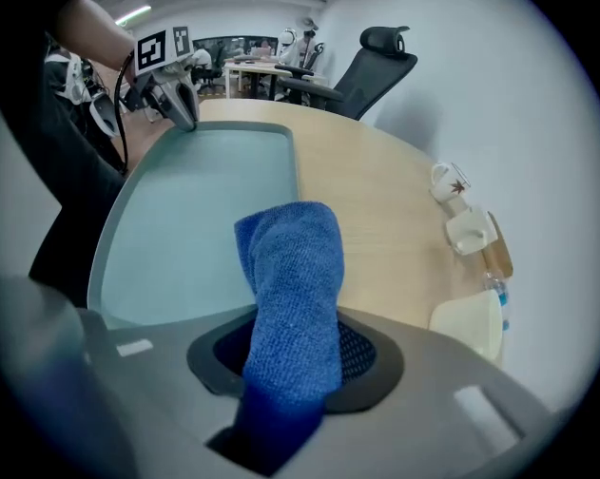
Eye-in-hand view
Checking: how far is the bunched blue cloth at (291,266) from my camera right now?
0.086 meters.
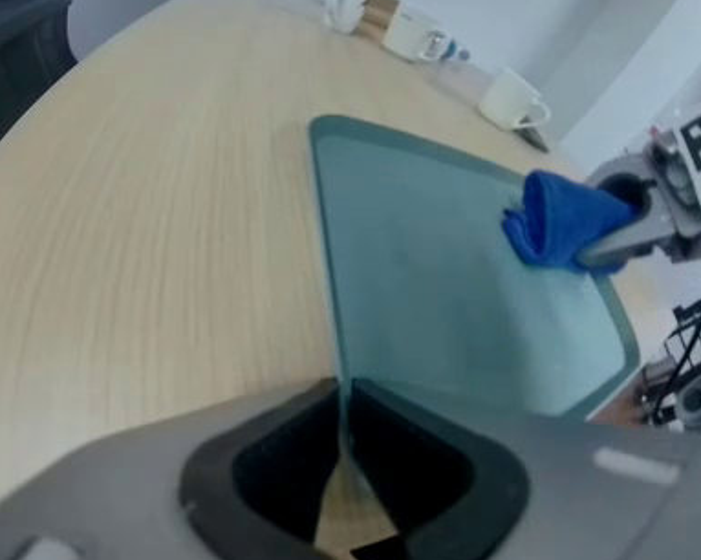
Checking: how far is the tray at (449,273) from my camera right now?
0.169 meters.
